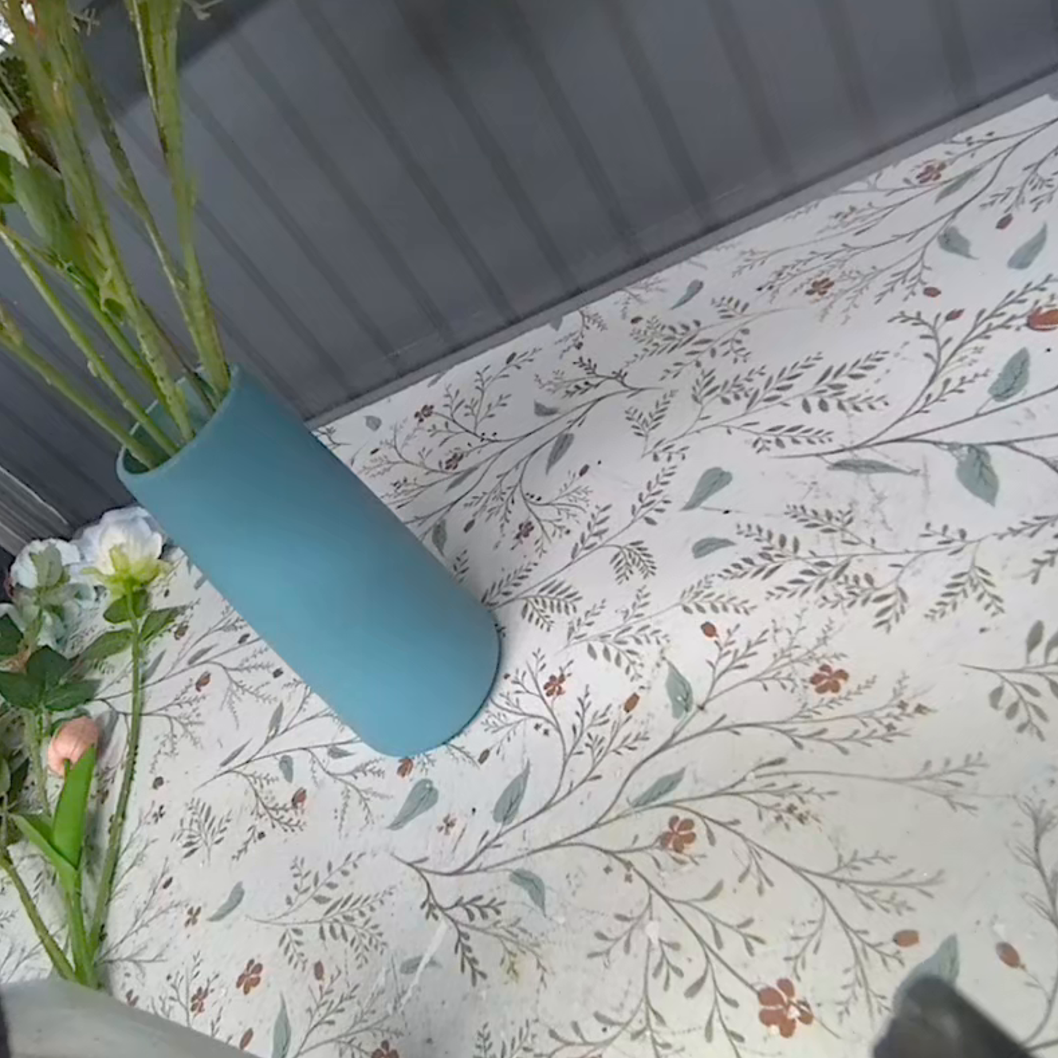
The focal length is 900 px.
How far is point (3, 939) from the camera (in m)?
0.624
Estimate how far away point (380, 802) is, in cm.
49.8
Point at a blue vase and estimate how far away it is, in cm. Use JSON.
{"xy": [280, 524], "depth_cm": 40.2}
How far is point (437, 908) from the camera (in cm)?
43.6
